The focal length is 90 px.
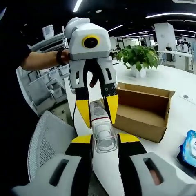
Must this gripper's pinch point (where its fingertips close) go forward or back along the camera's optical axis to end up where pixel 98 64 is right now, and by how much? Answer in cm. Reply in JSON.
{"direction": "forward", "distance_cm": 2.7}

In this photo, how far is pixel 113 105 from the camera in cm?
13.5

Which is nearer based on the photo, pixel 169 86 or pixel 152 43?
pixel 169 86

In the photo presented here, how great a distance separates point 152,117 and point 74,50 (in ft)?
1.21

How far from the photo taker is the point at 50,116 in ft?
1.02

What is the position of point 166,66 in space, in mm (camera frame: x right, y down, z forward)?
(839, -398, 772)

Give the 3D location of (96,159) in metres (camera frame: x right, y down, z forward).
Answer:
(-0.010, 0.212, 0.240)

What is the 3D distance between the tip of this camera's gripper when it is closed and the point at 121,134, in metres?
0.03

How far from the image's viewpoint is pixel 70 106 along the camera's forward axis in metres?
0.59

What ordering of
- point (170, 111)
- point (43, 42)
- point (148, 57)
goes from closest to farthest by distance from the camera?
point (170, 111) → point (148, 57) → point (43, 42)

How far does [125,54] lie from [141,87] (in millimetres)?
324

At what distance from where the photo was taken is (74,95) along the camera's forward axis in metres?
0.73

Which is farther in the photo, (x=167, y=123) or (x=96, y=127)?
(x=167, y=123)

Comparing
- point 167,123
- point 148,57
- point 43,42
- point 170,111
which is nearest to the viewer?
point 167,123

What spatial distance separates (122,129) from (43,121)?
0.30 metres

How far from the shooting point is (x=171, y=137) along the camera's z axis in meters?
0.20

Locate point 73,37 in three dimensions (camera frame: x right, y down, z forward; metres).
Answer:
(-0.042, -0.095, 0.109)

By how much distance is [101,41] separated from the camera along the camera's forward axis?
0.383 feet

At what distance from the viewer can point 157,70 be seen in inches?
28.87

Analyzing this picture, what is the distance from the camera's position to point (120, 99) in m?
0.44

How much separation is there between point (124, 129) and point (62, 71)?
2.27 metres

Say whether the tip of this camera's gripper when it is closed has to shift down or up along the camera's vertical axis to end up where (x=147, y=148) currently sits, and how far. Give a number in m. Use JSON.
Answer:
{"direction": "down", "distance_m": 0.118}

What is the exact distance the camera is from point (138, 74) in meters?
0.67

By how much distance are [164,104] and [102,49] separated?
12.67 inches

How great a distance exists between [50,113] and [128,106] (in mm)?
372

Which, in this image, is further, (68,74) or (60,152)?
(68,74)

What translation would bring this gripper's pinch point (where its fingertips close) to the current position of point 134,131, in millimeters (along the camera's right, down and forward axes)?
(102, 66, 140)
